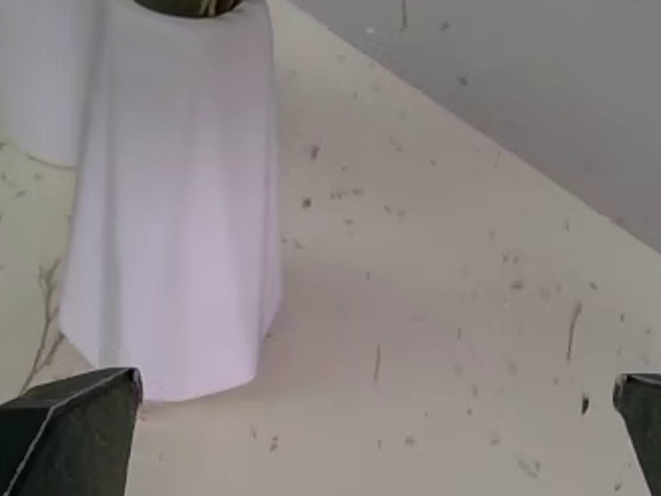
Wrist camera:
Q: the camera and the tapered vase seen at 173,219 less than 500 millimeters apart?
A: yes
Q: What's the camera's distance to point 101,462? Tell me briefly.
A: I'd say 88 millimeters.
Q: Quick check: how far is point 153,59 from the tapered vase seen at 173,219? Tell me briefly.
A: Around 47 millimeters, point to point.
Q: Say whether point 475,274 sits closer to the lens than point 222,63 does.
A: no
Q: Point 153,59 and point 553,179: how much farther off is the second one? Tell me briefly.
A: Roughly 215 millimeters farther from the camera.
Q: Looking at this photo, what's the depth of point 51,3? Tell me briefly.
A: It's about 296 millimeters away.
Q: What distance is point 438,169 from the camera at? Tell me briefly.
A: I'd estimate 394 millimeters.
